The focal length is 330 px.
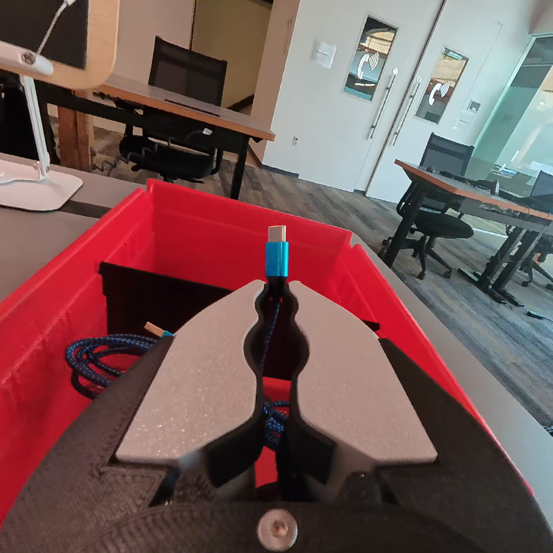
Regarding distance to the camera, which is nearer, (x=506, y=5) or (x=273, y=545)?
(x=273, y=545)

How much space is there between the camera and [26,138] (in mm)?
1812

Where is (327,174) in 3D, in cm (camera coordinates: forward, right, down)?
(496.8, 75.9, -147.1)

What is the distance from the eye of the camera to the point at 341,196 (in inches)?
185.58

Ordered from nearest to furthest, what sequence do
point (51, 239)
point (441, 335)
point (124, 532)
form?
point (124, 532)
point (51, 239)
point (441, 335)

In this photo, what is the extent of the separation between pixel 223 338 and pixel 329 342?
31mm

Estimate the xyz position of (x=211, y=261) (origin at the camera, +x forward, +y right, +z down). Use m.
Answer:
(0.355, -0.070, -0.014)

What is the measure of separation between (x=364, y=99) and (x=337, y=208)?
166.8cm

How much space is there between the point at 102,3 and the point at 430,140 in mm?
2853

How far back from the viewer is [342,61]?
14.151 ft

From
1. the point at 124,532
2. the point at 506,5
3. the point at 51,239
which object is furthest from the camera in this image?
the point at 506,5

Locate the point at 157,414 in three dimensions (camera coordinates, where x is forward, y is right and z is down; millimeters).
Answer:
(70, -26, 31)

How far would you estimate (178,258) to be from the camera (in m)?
0.35

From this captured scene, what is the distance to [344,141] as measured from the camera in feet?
15.71

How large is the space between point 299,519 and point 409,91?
5.47 metres

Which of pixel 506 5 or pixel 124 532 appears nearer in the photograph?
pixel 124 532

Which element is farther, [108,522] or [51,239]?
[51,239]

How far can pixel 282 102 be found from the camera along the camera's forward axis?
4.43 metres

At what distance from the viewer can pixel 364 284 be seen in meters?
0.29

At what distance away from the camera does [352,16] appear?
161.37 inches

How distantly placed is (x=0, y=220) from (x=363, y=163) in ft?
16.79

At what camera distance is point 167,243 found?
342mm

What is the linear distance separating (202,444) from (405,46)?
5.40 metres
